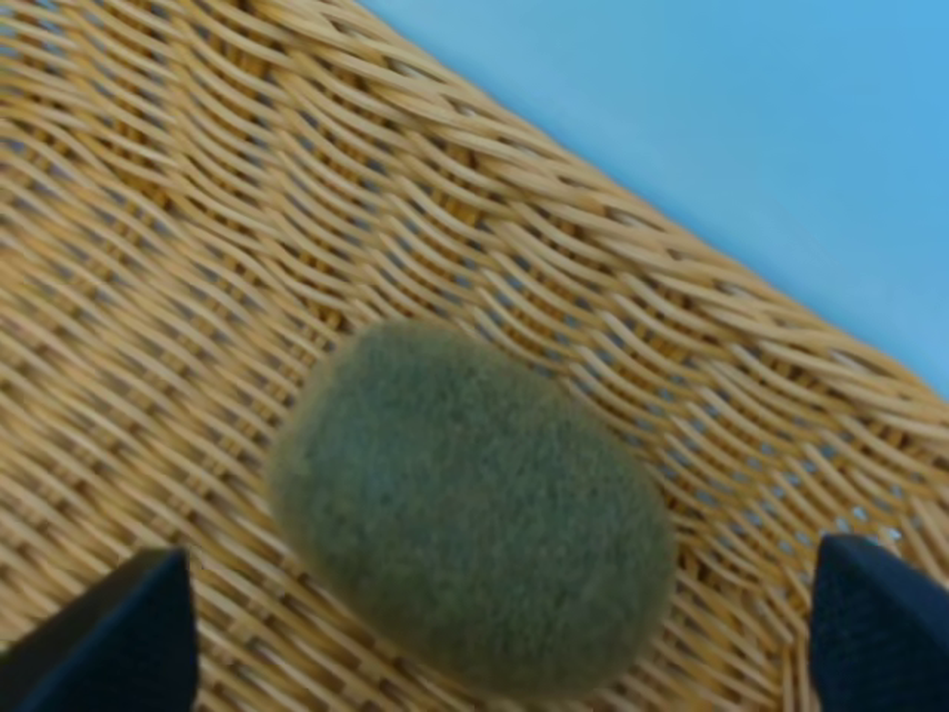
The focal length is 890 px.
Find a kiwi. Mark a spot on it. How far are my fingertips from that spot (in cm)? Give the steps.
Where the fingertips would meet: at (507, 592), depth ≈ 12.0 cm
Kiwi: at (475, 505), depth ≈ 14.9 cm
Forward = object depth − fingertip depth = 14.9 − 12.0 = 2.9 cm
Right of the fingertips ≈ -0.4 cm
Down from the fingertips ≈ -0.7 cm
Distance = √(forward² + right² + down²) = √(2.9² + (-0.4)² + (-0.7)²) = 3.0 cm
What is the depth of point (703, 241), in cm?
17.9
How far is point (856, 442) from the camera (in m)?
0.17
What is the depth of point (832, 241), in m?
0.17
